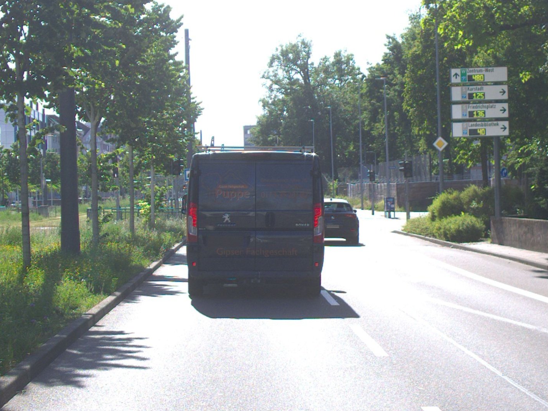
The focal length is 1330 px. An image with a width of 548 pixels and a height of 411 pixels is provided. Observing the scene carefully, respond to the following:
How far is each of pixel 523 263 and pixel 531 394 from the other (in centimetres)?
1955

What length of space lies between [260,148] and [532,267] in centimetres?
1065

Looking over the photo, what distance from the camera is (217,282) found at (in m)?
18.8

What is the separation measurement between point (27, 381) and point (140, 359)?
227 centimetres

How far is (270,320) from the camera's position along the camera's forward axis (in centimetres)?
1616

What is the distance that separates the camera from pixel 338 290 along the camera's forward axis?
20965mm

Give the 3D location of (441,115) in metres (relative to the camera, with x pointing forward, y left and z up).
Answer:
(52.25, -6.59, 3.52)

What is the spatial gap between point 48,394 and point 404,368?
3.28m

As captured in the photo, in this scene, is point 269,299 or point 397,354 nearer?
point 397,354

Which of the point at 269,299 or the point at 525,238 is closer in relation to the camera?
the point at 269,299

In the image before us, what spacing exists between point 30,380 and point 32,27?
11153 mm

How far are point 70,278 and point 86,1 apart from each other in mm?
4356

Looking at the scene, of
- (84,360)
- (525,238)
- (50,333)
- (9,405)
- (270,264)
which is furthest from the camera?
(525,238)

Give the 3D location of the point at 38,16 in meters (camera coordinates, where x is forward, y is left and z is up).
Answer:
(18.97, 3.38, 2.69)

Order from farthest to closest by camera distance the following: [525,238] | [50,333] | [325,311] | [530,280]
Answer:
[525,238] → [530,280] → [325,311] → [50,333]

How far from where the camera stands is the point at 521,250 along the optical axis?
109 feet

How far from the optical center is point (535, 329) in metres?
15.2

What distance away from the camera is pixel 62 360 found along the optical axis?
11.8 meters

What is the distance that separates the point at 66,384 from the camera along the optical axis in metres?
10.6

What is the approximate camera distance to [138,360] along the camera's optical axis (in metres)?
12.2

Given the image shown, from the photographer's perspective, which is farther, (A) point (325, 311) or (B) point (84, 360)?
(A) point (325, 311)

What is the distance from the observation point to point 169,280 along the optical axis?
23663mm

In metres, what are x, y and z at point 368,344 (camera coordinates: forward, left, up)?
(13.50, -0.96, -1.41)
